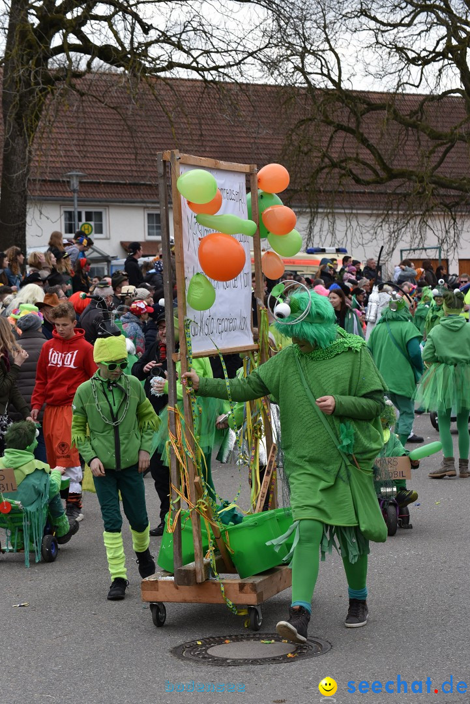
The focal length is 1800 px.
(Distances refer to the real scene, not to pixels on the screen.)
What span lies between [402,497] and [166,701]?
6.39 m

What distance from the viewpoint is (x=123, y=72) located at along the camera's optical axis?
29.8 metres

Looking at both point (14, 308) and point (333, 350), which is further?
point (14, 308)

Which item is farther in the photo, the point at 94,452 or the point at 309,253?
the point at 309,253

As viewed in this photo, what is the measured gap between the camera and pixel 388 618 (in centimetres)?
1006

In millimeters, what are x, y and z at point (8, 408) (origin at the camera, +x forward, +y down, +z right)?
(16669, 523, -2105)

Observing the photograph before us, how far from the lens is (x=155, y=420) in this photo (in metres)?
11.9

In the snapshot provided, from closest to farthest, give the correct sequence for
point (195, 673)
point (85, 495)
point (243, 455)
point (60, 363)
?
point (195, 673), point (243, 455), point (60, 363), point (85, 495)

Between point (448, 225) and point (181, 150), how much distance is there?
31.6ft

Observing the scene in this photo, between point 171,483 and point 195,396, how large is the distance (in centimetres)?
53

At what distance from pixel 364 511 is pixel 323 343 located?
3.00 feet

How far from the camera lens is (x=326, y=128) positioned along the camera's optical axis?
41389 mm

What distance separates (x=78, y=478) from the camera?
1514 centimetres

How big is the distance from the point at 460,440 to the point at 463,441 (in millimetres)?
41

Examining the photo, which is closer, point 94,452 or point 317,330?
point 317,330

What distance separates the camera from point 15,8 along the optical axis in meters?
29.1

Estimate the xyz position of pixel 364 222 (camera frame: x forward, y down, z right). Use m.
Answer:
(66.84, -4.81, 4.80)

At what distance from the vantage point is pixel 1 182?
1231 inches

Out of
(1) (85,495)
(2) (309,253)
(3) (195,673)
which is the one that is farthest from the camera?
(2) (309,253)

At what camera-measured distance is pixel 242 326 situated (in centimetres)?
1088

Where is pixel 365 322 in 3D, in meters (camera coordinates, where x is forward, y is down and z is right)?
(30.33, -0.50, 2.20)

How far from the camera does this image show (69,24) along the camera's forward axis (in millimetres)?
29571

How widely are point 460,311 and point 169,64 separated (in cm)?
1259
